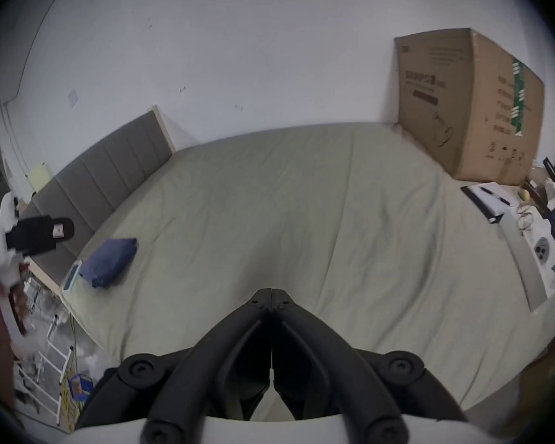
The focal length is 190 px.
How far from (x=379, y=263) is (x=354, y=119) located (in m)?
0.909

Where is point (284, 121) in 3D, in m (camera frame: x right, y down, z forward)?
(0.047, -0.578, 0.986)

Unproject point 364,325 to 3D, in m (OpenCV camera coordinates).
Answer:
(0.139, 0.165, 0.251)

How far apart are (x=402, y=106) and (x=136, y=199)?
145.2 cm

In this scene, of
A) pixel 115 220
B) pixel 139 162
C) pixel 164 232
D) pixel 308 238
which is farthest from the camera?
pixel 139 162

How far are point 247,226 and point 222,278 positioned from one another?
14.7 cm

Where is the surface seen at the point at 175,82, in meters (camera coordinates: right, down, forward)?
(-0.631, -0.869, 0.838)

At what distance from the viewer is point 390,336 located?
0.741ft

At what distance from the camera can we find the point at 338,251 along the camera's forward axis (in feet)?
1.173

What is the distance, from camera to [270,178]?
0.597 m

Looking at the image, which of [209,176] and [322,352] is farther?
[209,176]

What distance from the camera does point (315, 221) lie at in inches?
16.85

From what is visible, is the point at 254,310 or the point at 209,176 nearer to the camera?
the point at 254,310

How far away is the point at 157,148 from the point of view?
1016 mm

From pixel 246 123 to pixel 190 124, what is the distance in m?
0.402

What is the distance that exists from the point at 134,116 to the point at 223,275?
149.1 cm

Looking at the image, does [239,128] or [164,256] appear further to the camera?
[239,128]

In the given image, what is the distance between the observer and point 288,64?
74.3cm

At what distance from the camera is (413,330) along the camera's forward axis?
218 mm

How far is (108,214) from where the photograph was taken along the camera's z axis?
69.1 centimetres

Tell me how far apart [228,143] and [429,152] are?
0.998 metres

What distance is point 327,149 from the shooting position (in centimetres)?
67.9

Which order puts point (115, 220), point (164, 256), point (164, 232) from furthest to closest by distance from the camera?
point (115, 220) → point (164, 232) → point (164, 256)
